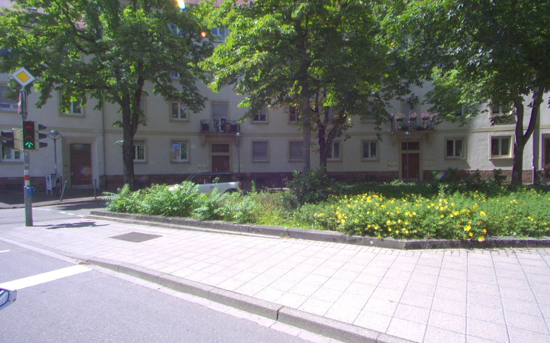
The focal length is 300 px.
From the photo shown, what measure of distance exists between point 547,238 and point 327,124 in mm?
16049

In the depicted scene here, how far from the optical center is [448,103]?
1766cm

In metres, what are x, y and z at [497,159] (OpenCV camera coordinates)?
(16.45, -0.86, 21.73)

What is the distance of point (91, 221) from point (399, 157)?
2155 cm

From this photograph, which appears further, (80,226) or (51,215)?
(51,215)

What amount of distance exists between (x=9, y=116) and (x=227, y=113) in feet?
44.4

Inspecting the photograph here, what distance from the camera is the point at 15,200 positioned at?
15.6 meters

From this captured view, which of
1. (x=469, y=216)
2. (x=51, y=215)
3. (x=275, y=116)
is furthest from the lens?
(x=275, y=116)

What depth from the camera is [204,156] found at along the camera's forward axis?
75.8 ft

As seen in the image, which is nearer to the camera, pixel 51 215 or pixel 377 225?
pixel 377 225

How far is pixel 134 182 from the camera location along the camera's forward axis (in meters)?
18.3

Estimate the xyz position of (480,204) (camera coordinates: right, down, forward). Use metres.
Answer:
(3.87, 0.59, 5.52)

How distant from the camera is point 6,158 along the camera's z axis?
18.3 meters

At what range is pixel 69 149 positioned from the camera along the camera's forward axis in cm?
2015

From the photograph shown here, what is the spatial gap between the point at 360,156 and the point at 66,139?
70.1 feet

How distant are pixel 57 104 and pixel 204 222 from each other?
1819 cm

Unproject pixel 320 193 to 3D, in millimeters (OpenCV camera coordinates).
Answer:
(1117, 530, 7291)

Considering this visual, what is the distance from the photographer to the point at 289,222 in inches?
257

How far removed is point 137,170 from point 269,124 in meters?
10.5

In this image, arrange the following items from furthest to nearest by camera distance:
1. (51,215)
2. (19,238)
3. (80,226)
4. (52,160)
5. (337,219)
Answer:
(52,160)
(51,215)
(80,226)
(19,238)
(337,219)

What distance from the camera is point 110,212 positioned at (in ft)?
31.5

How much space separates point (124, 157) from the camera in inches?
709

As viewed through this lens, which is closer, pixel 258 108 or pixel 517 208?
pixel 517 208
